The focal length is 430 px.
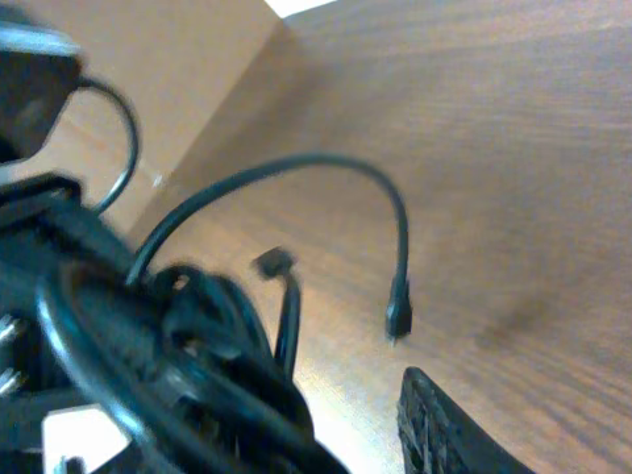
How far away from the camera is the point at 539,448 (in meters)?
0.21

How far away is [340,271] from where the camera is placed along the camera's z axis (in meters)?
0.37

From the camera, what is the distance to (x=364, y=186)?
40.7 cm

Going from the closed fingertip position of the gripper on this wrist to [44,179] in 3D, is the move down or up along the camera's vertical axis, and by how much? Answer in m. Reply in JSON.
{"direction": "up", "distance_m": 0.058}

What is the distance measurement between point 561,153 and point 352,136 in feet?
0.75

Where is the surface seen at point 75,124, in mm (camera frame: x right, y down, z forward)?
(-401, -188, 714)

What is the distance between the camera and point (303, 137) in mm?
540

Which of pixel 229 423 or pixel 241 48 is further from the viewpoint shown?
pixel 241 48

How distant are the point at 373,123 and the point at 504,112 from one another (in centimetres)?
15.0

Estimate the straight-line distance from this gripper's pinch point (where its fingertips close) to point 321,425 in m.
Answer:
0.23

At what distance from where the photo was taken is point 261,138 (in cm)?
62.4

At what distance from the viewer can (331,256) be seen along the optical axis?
0.39m

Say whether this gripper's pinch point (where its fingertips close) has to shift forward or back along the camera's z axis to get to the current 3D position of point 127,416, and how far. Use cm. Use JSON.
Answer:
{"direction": "back", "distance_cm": 2.8}

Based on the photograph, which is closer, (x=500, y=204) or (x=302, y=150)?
(x=500, y=204)

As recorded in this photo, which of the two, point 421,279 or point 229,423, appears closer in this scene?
point 229,423

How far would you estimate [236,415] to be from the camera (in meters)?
0.08

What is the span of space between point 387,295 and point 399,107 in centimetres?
21.2

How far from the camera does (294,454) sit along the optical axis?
0.256ft

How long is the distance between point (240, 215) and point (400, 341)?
1.027 ft

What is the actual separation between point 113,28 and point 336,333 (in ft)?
2.17

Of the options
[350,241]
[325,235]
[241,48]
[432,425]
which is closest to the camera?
[432,425]

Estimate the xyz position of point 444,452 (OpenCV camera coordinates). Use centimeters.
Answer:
(1.9, 3.2, 6.3)

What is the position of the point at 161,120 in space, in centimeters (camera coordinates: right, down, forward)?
(-28.4, -21.4, 78.5)

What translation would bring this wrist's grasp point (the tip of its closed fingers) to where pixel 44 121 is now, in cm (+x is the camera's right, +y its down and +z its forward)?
(-9.0, -7.2, 4.5)

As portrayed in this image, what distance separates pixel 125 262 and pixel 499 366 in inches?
8.02

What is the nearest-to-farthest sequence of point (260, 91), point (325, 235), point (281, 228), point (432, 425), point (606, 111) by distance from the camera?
point (432, 425)
point (606, 111)
point (325, 235)
point (281, 228)
point (260, 91)

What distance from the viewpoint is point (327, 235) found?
0.41 m
